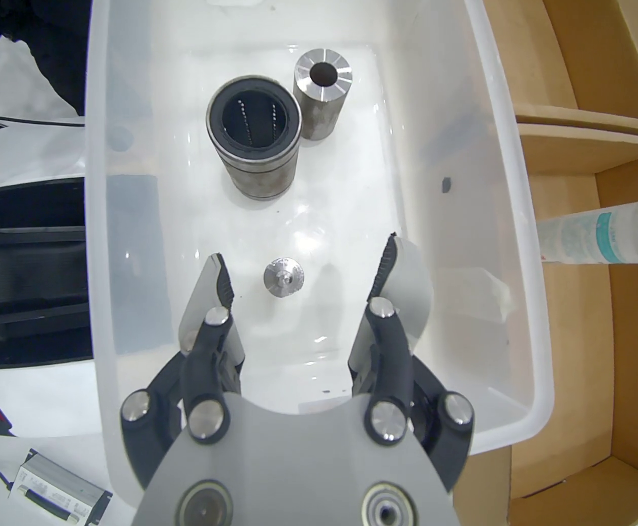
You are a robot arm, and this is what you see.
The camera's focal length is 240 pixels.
Input: Estimate how far from the lens the large black-bored linear bearing seen at (255,140) is. Give it in centimetres.
Output: 16.3 cm
Input: Estimate how far from the lens the smaller steel sleeve seen at (320,95) is. Give it in centimetres.
Output: 14.7 cm
Input: Estimate how far from the lens the point at (264,73) is. Give it in centimetres.
Output: 19.2 cm
Input: Estimate how far from the lens the point at (504,373) is. Give it in centimetres.
Output: 13.0 cm
Input: Estimate how far from the lens the point at (172,141) is. Give it in centimetres.
Output: 18.0 cm
